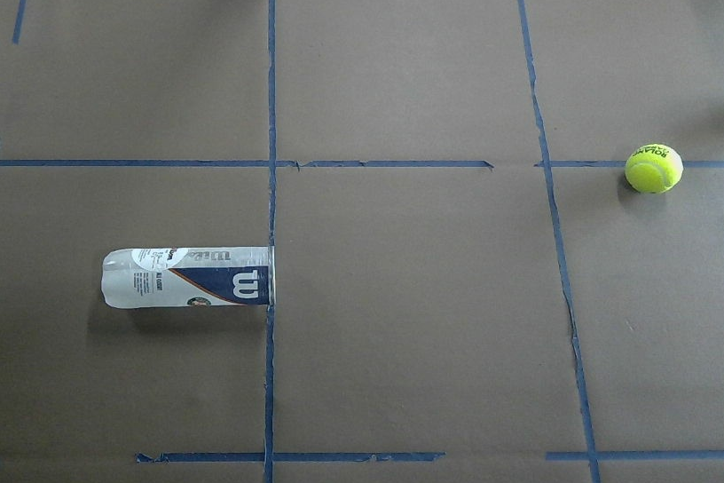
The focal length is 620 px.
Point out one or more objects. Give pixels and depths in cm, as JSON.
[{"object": "Roland Garros tennis ball", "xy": [650, 168], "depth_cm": 83.7}]
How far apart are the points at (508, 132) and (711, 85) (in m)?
0.325
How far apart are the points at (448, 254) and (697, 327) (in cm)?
33.5
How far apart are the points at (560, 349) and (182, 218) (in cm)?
53.2
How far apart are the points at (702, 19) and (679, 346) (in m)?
0.543
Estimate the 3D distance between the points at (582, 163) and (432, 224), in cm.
24.6
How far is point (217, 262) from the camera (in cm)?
77.0
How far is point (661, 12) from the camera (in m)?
0.992
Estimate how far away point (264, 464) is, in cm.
75.4
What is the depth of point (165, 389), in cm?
78.8
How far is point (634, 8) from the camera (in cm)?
99.6
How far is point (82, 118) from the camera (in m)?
0.927
